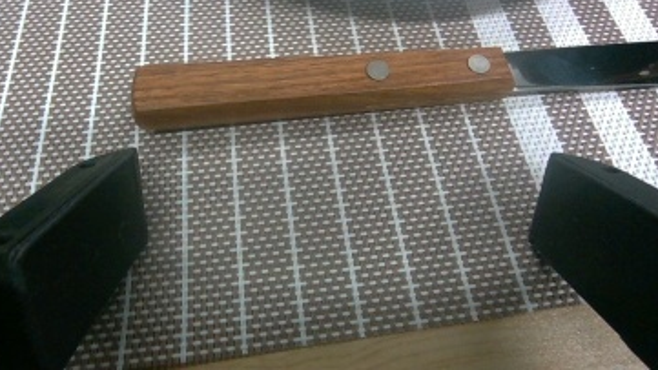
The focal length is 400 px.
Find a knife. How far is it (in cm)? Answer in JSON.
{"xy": [188, 95], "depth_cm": 9.6}
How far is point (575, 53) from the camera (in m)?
0.111
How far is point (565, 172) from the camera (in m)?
0.075
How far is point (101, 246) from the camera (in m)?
0.070
